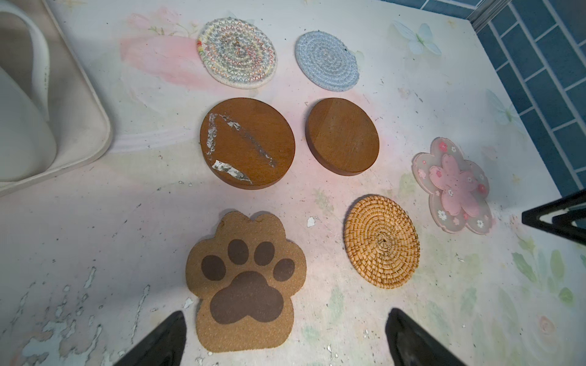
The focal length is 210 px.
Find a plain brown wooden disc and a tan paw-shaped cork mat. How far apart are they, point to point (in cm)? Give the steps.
Plain brown wooden disc: at (342, 136), depth ≈ 27.9 cm
Tan paw-shaped cork mat: at (244, 285), depth ≈ 19.9 cm
Difference across the image ≈ 19.6 cm
Depth difference = 27.9 − 19.9 = 8.0 cm
Straight-line distance = √(difference across the image² + depth difference²) = √(19.6² + 8.0²) = 21.2 cm
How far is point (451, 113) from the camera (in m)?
0.382
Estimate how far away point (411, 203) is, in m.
0.294
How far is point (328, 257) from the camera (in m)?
0.236
